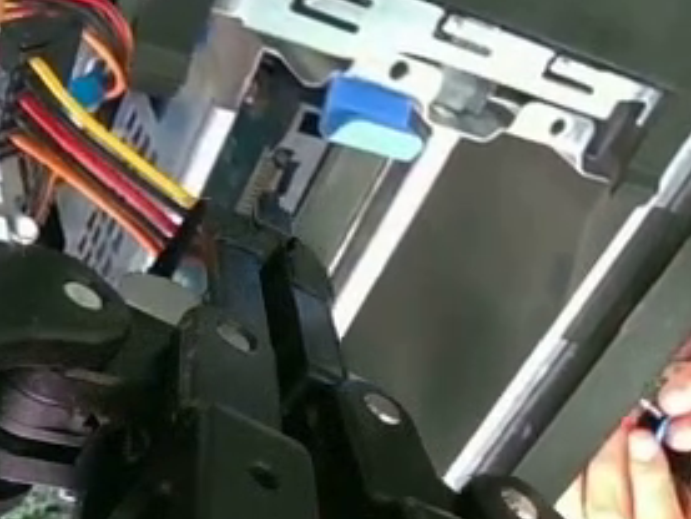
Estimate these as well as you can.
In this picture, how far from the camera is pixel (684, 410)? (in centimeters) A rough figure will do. 48 centimeters
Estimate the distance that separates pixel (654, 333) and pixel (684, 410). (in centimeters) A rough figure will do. 29 centimeters
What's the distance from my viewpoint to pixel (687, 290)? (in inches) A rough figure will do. 8 inches
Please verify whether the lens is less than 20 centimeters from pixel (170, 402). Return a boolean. true
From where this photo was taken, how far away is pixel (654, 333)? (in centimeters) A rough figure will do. 21 centimeters
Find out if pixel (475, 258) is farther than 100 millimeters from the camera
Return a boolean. true
